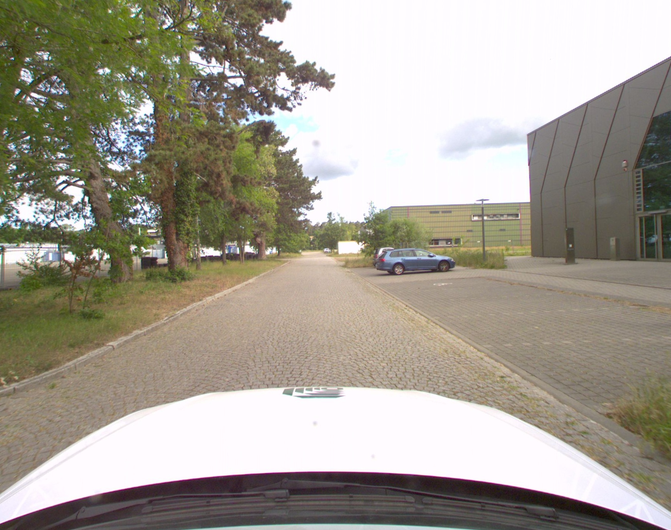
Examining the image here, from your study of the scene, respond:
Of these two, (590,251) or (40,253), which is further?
(590,251)

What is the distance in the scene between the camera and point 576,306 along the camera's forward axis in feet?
30.9

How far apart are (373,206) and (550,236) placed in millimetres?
13480

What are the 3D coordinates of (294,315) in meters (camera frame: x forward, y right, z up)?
(8.82, -1.03, -1.17)

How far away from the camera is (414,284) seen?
1635 cm

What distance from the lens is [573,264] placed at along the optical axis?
21.3 m

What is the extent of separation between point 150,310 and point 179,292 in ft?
8.32

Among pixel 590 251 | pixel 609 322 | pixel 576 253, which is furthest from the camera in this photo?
pixel 590 251

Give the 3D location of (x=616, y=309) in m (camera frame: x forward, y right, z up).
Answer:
(8.79, 6.18, -0.96)

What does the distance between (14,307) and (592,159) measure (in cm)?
2985

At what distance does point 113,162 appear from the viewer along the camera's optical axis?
223 inches

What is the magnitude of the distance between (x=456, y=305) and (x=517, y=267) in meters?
13.5

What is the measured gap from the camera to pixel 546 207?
1150 inches

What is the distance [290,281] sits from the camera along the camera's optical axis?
61.0ft

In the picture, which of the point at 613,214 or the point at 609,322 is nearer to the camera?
the point at 609,322

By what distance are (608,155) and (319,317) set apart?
23317mm

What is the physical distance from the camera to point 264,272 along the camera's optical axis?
26.0m

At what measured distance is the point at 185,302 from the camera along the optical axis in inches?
413

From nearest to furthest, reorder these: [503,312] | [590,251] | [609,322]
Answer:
[609,322] < [503,312] < [590,251]

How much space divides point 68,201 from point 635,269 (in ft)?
67.7

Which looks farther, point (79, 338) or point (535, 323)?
point (535, 323)

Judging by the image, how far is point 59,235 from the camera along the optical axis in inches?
692

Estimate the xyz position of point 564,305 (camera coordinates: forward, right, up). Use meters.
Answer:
(9.65, 5.58, -0.97)
